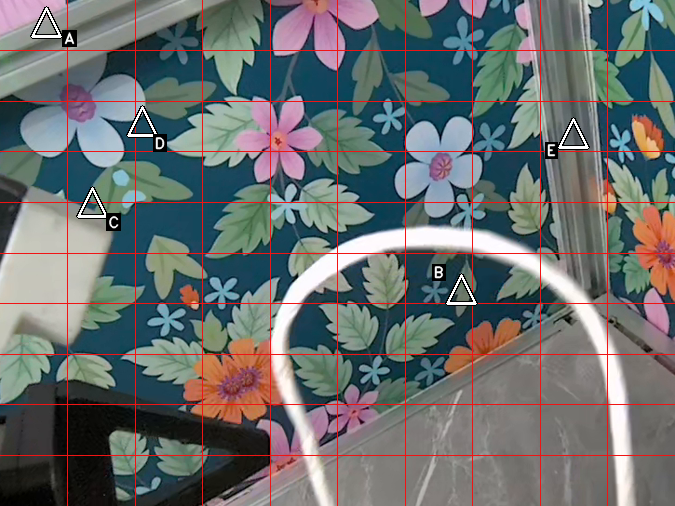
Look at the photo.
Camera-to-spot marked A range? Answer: 43.8cm.
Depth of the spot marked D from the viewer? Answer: 50.7cm.
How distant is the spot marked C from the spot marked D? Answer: 7.2cm.
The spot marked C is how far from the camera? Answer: 51.7cm.
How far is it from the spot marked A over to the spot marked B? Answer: 41.8cm.
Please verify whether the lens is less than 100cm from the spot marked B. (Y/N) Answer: Y.
